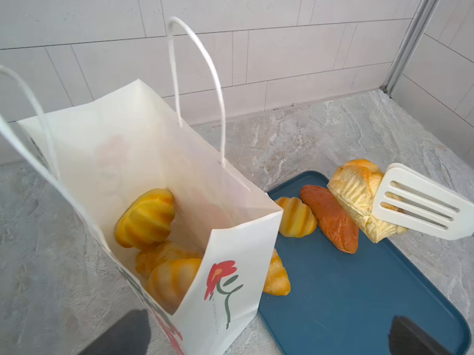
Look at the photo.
<question>I want to know the distance between the gripper fingertips and the orange-brown loaf located at (336, 223).
Options: 74.0 cm | 141.9 cm | 272.1 cm | 38.6 cm</question>
<answer>38.6 cm</answer>
<question>For alignment with the ribbed yellow roll located at (297, 222), would you move the gripper left or right?
Options: left | right</question>
<answer>right</answer>
<question>Report fingertip-to-white paper bag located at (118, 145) range.
Options: 268.7 cm | 125.9 cm | 59.0 cm | 27.6 cm</question>
<answer>27.6 cm</answer>
<question>Would a 20 cm advance of the TCP along its approach vector fall short of the ribbed yellow roll located at (297, 222)?
Options: No | Yes</question>
<answer>Yes</answer>
